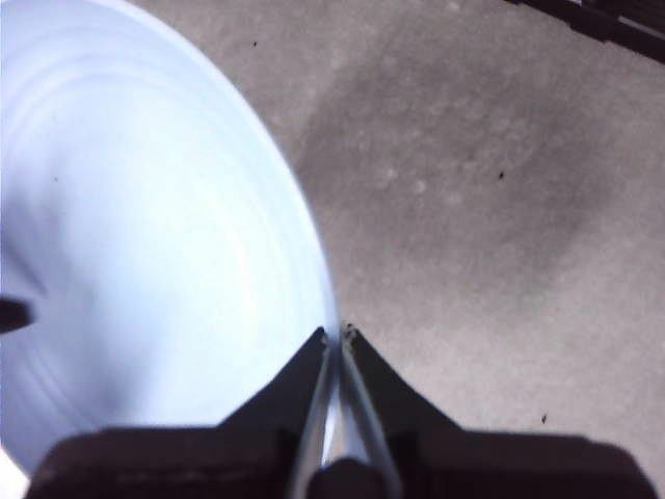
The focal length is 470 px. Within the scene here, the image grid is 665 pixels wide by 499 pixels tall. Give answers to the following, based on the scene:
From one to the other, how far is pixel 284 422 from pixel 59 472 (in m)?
0.036

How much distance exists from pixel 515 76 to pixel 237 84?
210mm

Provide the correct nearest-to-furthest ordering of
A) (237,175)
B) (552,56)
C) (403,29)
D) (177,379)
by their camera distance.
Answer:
(237,175), (177,379), (552,56), (403,29)

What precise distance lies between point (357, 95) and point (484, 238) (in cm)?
14.0

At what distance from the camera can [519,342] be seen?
0.319 meters

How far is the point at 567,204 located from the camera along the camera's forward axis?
0.308m

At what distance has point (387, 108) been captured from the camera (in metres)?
0.342

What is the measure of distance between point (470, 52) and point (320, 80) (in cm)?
10.9

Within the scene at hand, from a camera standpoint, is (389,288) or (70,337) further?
(389,288)

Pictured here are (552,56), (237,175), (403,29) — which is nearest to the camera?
(237,175)

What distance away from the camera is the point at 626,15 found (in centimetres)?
27.9

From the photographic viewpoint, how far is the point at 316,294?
160 mm

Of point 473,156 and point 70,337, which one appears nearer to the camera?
point 70,337

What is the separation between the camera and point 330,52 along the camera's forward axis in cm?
35.3

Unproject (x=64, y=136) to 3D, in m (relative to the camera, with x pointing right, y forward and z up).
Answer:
(-0.108, 0.185, 0.044)

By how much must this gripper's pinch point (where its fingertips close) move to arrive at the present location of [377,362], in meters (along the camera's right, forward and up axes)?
(0.007, -0.016, 0.003)

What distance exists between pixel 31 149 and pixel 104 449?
180mm

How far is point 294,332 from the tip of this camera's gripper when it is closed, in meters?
0.048

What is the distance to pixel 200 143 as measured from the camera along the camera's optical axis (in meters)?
0.168

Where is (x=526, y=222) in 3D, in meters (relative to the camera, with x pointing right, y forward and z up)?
(0.125, 0.316, 0.017)

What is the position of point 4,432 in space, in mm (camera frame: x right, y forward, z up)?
(-143, 198, -79)

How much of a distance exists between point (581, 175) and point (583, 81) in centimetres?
6.0

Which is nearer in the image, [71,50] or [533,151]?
[71,50]

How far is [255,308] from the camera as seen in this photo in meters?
0.177

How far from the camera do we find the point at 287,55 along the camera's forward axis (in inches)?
14.30

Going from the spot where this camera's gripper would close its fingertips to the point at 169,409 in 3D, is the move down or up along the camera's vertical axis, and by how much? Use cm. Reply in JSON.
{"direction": "down", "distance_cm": 3.7}

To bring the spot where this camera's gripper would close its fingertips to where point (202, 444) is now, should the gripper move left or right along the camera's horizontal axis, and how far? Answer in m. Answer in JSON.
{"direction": "left", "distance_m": 0.017}
